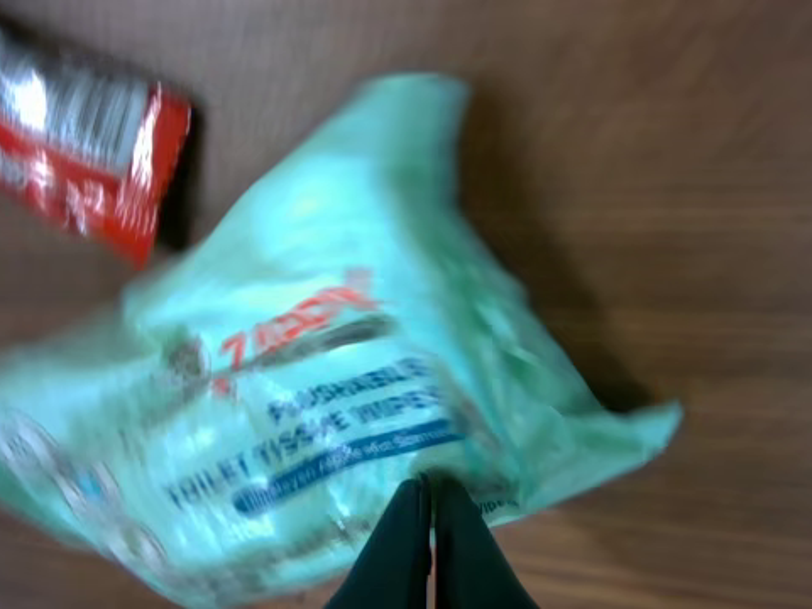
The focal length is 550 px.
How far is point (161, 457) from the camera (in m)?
0.102
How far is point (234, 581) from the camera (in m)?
0.110
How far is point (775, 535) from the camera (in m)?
0.108
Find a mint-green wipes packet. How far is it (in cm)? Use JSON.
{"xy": [303, 389], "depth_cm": 9.2}
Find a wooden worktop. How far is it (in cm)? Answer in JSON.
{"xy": [777, 202], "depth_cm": 8.2}
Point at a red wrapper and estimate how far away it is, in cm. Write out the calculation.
Position in the image: (43, 126)
Edges: (2, 184), (54, 50)
Apparent span = sqrt((54 - 2)^2 + (184 - 50)^2) = 144 px
True span ≈ 2.7 cm
Distance from the camera = focal length * true span / apparent span = 550 * 2.7 / 144 = 10.3 cm
